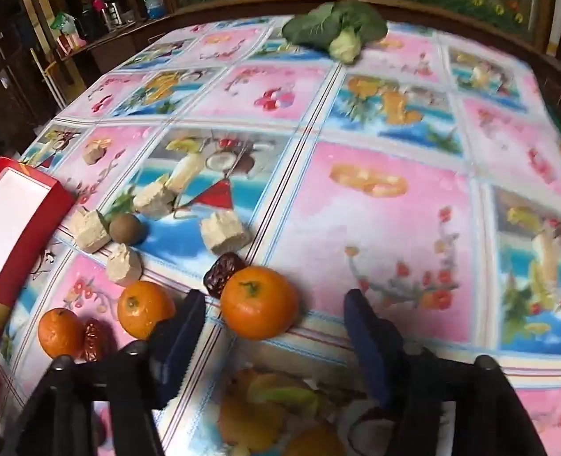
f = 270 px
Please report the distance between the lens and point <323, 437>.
97 mm.
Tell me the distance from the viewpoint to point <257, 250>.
157 mm.
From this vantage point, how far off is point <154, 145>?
231 mm.
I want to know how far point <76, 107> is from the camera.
331 mm.
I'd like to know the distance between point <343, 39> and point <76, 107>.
427 mm.
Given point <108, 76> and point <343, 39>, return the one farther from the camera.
Point <108, 76>.
